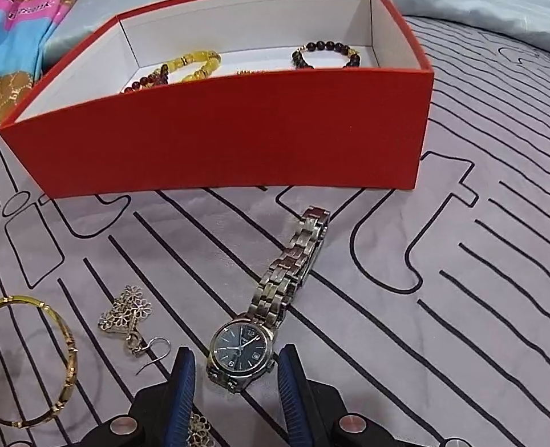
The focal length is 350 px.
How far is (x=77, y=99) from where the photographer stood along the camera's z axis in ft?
0.752

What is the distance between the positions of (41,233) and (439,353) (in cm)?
22.4

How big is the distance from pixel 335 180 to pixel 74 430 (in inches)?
6.61

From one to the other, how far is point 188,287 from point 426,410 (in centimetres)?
11.2

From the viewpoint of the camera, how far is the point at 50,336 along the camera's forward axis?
143 millimetres

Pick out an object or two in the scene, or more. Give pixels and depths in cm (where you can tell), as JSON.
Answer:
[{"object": "box", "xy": [216, 140], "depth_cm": 16.0}, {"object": "gold bangle", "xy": [29, 361]}, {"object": "watch", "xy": [262, 321], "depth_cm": 13.3}, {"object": "bed", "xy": [489, 346], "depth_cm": 11.8}, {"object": "earring", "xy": [124, 318], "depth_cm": 14.4}]

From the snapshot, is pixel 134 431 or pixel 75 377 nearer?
pixel 134 431

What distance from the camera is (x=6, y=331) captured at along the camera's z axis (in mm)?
146

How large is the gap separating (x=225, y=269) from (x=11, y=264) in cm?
14.2

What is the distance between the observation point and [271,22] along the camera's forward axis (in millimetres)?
273

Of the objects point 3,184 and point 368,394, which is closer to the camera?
point 368,394

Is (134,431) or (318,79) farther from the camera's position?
(318,79)

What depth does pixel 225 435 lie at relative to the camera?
0.364ft

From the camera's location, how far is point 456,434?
3.91 inches

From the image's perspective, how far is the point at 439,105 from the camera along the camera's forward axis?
21.3 cm

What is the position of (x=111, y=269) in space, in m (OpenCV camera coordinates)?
(-0.082, 0.022, 0.163)

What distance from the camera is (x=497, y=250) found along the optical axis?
0.469 ft

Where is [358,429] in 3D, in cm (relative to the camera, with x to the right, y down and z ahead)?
(2.1, 4.6, 7.0)
